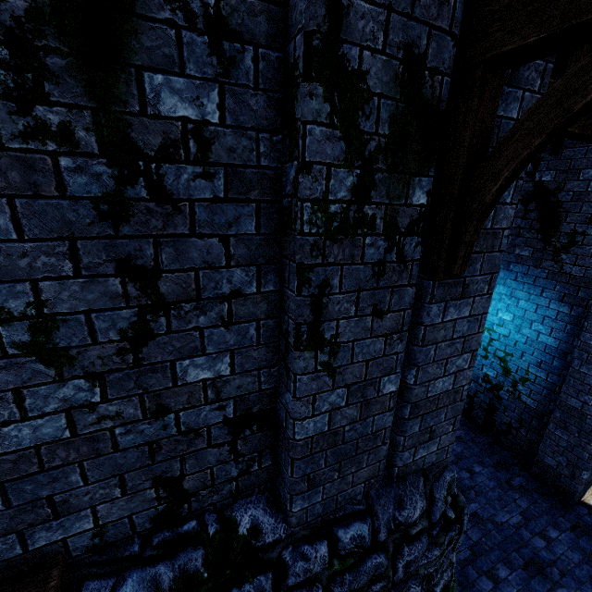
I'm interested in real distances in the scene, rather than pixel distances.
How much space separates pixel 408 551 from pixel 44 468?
3.12 meters

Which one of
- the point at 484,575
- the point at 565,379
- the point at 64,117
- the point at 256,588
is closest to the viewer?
the point at 64,117

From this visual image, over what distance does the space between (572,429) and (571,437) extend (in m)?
0.18

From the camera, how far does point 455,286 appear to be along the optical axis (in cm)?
235

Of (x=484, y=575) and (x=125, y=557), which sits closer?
(x=125, y=557)

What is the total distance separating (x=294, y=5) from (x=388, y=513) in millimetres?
3768

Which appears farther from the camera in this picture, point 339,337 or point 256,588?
point 256,588

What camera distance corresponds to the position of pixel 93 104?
134cm

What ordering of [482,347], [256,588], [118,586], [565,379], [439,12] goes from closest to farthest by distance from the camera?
[439,12], [118,586], [256,588], [565,379], [482,347]

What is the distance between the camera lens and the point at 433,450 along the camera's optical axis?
3004mm

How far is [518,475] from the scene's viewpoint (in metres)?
6.68

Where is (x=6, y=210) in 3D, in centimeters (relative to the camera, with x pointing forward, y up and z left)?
(133, 38, 130)

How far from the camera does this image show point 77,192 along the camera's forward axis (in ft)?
4.64

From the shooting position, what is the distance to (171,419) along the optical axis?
6.54 feet

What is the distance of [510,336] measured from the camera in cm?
703

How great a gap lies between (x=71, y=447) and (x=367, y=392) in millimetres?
1981

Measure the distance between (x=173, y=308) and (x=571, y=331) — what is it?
298 inches

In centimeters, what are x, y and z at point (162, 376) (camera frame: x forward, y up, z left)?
(187, -51, 85)

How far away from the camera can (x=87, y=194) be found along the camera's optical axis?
4.70 ft

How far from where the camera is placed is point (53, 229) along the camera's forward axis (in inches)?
55.9

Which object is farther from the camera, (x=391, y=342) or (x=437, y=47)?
(x=391, y=342)

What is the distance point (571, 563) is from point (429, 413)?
214 inches

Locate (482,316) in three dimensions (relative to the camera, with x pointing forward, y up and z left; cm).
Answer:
(264, -19, -166)
